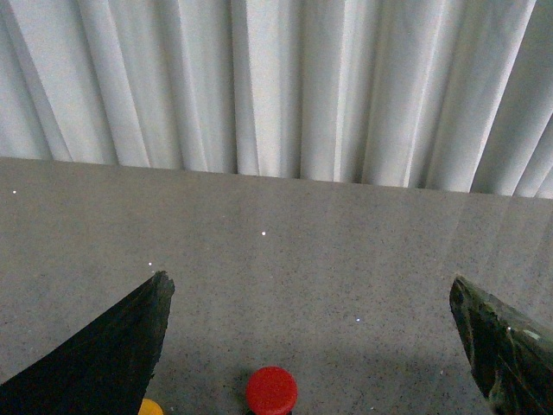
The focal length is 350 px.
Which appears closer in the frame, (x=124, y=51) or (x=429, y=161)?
(x=124, y=51)

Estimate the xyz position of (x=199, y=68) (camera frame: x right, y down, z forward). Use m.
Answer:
(-0.135, -0.252, 0.602)

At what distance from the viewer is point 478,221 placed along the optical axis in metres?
0.58

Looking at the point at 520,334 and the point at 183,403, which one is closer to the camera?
the point at 520,334

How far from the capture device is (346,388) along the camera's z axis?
0.33 meters

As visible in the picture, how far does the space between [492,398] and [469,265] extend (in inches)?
17.96

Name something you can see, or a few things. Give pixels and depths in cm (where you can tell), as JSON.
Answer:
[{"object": "red-capped button", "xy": [272, 392], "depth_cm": 25.0}, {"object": "orange-yellow domed push button", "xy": [151, 406]}]

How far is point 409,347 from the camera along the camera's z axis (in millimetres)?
363

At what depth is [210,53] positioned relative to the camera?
59.6cm

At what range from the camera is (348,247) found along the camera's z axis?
512 millimetres

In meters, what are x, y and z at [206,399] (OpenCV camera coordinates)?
(-0.065, 0.172, 0.316)

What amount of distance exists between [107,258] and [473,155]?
2.028 ft

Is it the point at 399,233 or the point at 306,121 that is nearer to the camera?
the point at 399,233

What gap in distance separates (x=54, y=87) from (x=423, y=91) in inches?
25.84

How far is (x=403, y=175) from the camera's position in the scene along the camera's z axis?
0.66 metres

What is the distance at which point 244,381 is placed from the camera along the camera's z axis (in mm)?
331

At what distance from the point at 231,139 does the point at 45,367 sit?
627mm

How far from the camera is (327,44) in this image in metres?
0.55
